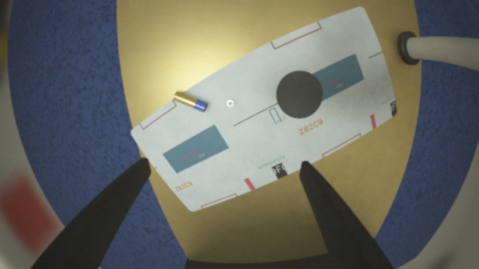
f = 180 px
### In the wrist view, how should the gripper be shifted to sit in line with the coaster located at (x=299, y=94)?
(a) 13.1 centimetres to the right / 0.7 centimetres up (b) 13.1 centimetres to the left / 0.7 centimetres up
a

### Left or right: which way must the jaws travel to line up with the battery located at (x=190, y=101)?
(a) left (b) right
a

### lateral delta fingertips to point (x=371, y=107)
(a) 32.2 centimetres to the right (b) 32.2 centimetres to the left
a

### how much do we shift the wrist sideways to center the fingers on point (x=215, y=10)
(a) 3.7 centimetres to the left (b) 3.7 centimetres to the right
a

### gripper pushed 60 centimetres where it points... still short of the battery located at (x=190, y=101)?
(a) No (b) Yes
a

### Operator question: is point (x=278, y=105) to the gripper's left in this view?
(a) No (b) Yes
a

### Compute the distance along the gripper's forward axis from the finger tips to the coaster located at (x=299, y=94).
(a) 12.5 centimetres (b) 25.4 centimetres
b

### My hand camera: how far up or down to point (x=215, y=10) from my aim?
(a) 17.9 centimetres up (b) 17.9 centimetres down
a

